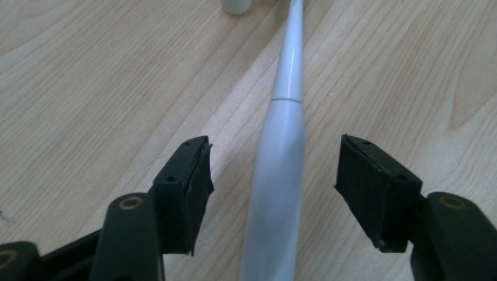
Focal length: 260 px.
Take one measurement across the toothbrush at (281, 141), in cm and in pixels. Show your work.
True span ≈ 2.2 cm
Opposite edges: (261, 139), (304, 144)
Span in the image = √((304 - 261)² + (144 - 139)²) = 43 px
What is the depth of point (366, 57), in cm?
14.2
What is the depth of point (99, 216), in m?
0.14
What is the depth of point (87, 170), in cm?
13.9
